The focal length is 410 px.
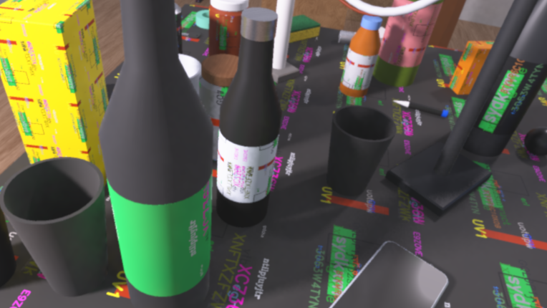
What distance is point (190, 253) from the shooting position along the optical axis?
0.32 meters

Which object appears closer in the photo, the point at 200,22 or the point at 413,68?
the point at 413,68

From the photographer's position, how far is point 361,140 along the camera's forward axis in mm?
452

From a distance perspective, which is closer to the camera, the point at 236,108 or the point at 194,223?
the point at 194,223

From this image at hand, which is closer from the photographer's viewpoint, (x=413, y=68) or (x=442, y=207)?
(x=442, y=207)

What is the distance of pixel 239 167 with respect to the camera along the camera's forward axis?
404 millimetres

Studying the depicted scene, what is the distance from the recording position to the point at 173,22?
22.8 centimetres

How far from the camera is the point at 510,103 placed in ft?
1.84

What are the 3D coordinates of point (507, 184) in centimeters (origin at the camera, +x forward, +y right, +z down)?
(57.4, 31.7, 4.1)

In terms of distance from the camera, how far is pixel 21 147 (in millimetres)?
1704

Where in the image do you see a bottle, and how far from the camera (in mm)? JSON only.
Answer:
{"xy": [249, 125], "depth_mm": 372}

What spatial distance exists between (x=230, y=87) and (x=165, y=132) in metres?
0.14

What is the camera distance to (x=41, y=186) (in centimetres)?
35.0

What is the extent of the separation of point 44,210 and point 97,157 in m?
0.10

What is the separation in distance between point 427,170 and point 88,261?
421mm

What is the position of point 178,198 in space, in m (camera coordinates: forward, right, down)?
(0.274, -0.064, 0.030)

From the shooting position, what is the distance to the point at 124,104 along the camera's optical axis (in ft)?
0.79

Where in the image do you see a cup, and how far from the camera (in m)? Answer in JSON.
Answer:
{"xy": [67, 238], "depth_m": 0.312}

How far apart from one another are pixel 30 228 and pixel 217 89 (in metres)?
0.24
